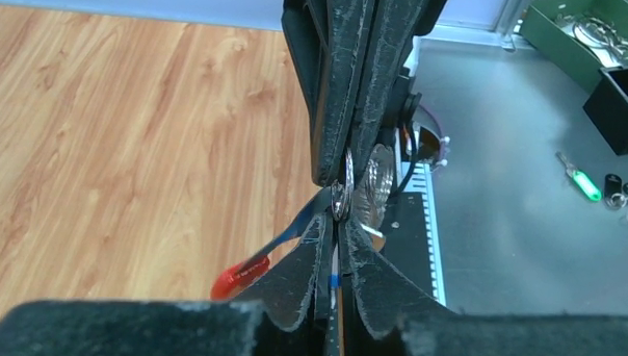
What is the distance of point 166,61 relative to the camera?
70.8 centimetres

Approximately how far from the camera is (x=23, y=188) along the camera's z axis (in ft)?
1.848

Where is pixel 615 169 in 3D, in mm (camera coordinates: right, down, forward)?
(442, -13, 631)

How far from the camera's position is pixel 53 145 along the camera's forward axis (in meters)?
0.604

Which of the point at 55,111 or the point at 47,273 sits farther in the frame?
the point at 55,111

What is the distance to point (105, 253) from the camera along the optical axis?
0.521 meters

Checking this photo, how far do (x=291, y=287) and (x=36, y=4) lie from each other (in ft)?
3.155

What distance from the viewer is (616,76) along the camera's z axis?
0.649 metres

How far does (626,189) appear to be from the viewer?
1.982 ft

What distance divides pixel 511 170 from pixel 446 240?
0.529 ft

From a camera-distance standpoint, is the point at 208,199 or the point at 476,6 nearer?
the point at 208,199

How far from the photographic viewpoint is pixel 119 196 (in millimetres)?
565

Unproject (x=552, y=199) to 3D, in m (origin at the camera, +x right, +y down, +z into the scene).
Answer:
(0.326, 0.029, 0.594)

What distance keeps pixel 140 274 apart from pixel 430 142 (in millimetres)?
411

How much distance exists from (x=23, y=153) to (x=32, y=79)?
139mm

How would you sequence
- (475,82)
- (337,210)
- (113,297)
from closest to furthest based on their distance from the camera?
(337,210)
(113,297)
(475,82)

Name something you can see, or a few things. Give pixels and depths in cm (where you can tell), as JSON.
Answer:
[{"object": "steel bench", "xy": [534, 227], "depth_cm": 56.8}, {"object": "thin blue tag", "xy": [332, 280]}, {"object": "green box", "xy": [571, 59], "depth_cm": 72.0}, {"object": "silvery keys", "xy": [339, 202], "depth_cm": 13.2}]

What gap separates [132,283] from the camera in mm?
503
